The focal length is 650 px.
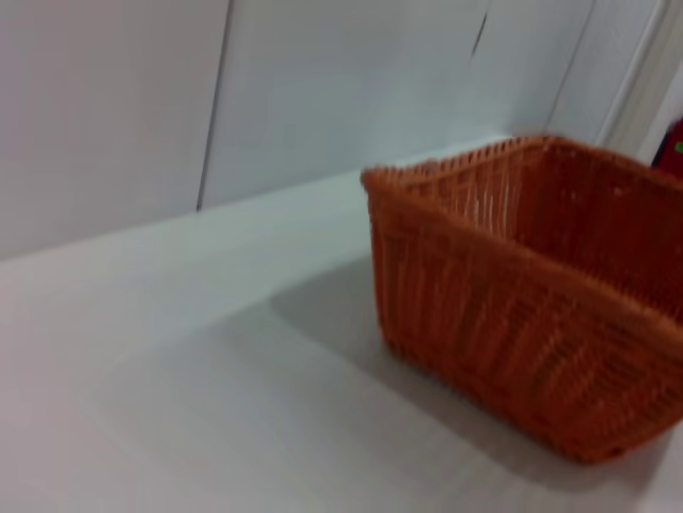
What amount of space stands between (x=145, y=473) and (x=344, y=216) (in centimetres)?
42.1

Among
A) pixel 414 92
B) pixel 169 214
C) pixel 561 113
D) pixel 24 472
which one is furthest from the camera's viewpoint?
pixel 561 113

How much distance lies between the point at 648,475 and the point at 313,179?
1.444 feet

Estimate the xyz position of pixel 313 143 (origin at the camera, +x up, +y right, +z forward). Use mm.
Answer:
(125, -23, 703)

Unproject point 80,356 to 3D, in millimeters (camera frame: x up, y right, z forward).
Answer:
(-64, -167, 430)

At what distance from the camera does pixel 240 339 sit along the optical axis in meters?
0.487

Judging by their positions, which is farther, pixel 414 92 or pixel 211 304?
pixel 414 92

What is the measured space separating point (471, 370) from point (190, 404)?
0.659 ft

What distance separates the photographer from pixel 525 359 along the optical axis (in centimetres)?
44.1

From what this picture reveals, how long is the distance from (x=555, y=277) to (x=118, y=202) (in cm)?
35.5

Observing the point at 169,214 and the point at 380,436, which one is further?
the point at 169,214

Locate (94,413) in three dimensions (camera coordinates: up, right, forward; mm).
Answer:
(-92, -143, 391)

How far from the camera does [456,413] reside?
1.566 feet

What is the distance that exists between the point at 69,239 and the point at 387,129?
0.414 m

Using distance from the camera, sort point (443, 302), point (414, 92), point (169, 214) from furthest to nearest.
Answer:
1. point (414, 92)
2. point (169, 214)
3. point (443, 302)

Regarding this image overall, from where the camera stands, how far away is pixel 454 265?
43.9 centimetres

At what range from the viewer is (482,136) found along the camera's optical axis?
1.007 metres

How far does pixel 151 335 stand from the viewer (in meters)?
0.466

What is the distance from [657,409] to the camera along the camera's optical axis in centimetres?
40.8

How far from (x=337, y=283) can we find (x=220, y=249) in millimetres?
112

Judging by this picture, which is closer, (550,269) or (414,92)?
(550,269)

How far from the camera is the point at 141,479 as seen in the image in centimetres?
35.7

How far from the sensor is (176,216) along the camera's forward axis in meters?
0.612
